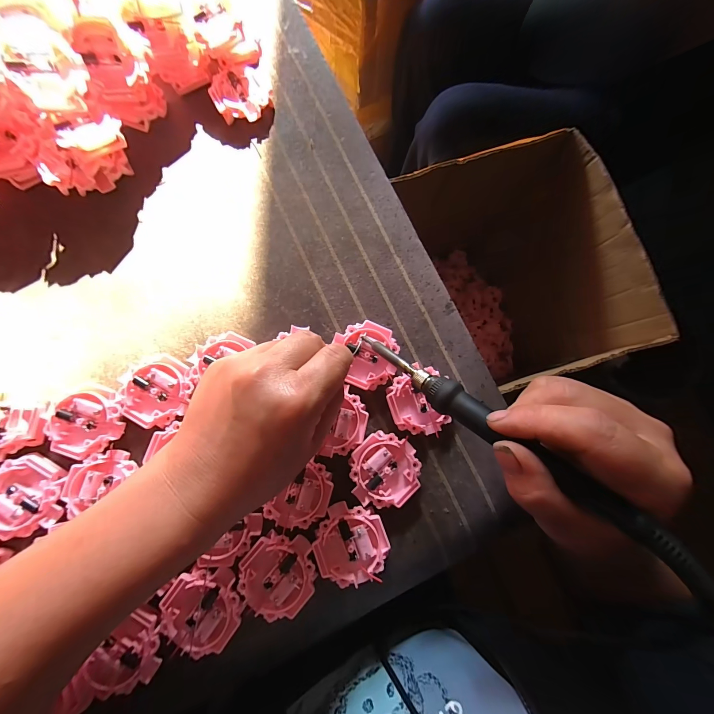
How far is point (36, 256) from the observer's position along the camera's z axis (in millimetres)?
258

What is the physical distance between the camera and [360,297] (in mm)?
269

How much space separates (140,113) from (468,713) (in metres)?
0.504

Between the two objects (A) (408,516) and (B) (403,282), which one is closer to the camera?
(A) (408,516)

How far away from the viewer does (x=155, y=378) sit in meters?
0.233

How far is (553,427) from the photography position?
144 millimetres

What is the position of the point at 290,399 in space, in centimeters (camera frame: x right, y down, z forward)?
(-3.3, 2.1, 15.2)

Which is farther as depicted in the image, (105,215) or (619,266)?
(619,266)

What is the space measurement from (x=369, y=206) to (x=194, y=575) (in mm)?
323

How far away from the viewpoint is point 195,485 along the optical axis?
0.158 m

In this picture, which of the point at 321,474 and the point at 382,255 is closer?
the point at 321,474

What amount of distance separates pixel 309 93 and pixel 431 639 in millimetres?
502

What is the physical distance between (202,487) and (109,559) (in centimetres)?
4.8

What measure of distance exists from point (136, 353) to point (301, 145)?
23.6 centimetres

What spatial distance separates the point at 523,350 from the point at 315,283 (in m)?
0.715

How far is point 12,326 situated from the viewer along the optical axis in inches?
9.76

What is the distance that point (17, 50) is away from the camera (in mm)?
213

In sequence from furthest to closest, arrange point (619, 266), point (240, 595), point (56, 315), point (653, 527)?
point (619, 266) → point (56, 315) → point (240, 595) → point (653, 527)

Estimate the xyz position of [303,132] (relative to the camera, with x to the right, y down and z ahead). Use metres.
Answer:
(-0.050, -0.212, 0.292)

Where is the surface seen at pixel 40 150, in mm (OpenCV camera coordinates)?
(-254, -166, 248)

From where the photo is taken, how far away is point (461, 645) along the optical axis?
243 millimetres

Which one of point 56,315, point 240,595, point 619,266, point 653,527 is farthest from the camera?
point 619,266

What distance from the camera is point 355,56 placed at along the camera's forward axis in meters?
0.627
